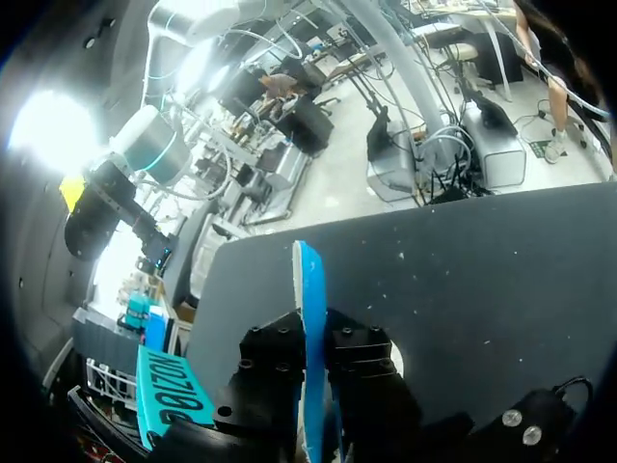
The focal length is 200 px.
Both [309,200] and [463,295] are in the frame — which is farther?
[309,200]

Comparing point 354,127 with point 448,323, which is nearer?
point 448,323

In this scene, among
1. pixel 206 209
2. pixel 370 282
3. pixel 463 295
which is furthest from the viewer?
pixel 206 209

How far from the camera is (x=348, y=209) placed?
1359 mm

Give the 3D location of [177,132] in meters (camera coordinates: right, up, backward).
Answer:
(-0.273, 0.210, -0.299)

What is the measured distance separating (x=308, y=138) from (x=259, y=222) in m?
1.014

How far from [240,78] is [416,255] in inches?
85.94

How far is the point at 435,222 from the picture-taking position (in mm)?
181

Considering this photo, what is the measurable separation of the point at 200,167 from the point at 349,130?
109.38 inches

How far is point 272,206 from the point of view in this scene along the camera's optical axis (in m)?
1.983

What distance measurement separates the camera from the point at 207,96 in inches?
168.03

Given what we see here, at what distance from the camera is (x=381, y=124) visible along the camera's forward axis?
819mm

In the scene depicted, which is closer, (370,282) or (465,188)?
(370,282)

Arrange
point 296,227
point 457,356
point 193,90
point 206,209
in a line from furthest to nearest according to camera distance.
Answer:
point 193,90 → point 296,227 → point 206,209 → point 457,356

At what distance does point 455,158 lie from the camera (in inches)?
27.40

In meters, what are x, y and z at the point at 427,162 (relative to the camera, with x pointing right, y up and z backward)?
(0.491, 0.328, -0.747)

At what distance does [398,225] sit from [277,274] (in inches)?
7.89

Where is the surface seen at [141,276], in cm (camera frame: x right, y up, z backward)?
(-467.2, -103.2, -393.4)

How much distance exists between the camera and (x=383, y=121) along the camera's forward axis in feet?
2.730

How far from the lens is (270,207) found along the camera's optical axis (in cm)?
201.3

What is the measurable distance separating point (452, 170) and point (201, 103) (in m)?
6.370

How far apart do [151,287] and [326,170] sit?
5.491 meters

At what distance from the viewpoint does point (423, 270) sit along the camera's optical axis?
170 mm
